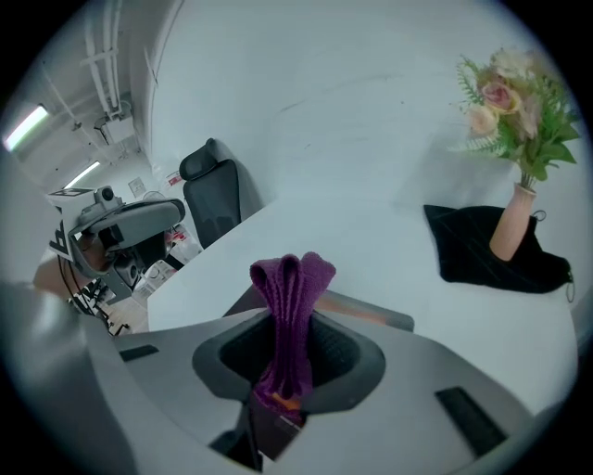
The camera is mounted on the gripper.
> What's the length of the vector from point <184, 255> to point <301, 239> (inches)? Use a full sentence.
The segment joining point <184, 255> and point <301, 239> has a length of 74.1 inches.
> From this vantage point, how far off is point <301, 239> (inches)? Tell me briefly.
Point <301, 239> sits 12.3 inches from the camera.
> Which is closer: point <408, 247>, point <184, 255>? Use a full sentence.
Of point <408, 247> and point <184, 255>, the camera is closer to point <408, 247>.
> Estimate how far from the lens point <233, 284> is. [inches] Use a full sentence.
Seen from the camera, point <233, 284> lies at a depth of 9.9 inches.
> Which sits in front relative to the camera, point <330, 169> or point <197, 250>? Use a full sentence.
When point <330, 169> and point <197, 250> are compared by distance to the camera, the closer is point <330, 169>.
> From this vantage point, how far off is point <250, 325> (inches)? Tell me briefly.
The depth of point <250, 325> is 3.0 inches.
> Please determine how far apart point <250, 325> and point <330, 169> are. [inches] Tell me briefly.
The distance of point <250, 325> from point <330, 169> is about 17.0 inches.
